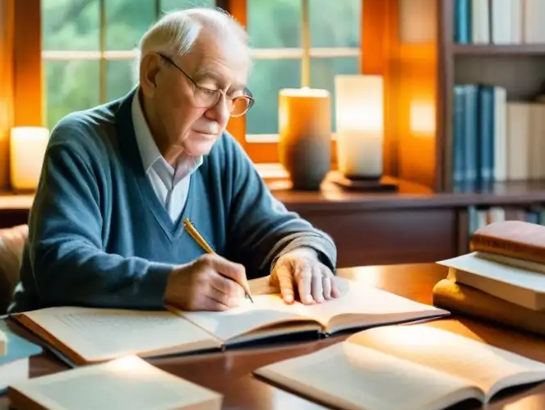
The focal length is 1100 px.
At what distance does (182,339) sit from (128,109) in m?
0.82

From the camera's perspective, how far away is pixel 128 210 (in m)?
2.31

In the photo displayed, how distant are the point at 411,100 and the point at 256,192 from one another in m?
1.34

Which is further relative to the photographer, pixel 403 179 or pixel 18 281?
pixel 403 179

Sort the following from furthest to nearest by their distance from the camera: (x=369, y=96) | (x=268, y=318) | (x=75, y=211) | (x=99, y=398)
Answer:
(x=369, y=96)
(x=75, y=211)
(x=268, y=318)
(x=99, y=398)

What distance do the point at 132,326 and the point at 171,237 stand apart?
573mm

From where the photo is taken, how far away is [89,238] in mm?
2115

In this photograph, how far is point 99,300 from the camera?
1.93 metres

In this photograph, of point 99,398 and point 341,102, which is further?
point 341,102

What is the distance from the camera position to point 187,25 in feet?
7.60

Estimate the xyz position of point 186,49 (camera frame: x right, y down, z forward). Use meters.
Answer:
(-0.18, -0.32, 2.30)

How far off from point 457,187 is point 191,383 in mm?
2282

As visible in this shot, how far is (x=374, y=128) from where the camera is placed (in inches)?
140

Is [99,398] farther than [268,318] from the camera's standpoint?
No

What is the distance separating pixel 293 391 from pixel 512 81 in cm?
264

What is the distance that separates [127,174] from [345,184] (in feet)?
4.33

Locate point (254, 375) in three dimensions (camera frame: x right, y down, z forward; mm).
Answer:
(-26, 245, 1591)

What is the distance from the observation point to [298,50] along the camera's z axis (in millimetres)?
3848

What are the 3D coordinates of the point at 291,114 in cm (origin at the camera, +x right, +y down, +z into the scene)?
(6, -29, 350)

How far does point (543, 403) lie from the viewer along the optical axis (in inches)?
59.1

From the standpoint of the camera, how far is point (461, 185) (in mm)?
3639

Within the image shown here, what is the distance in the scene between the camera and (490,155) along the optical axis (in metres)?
3.69

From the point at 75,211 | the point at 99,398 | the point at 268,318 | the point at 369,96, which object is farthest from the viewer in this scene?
the point at 369,96
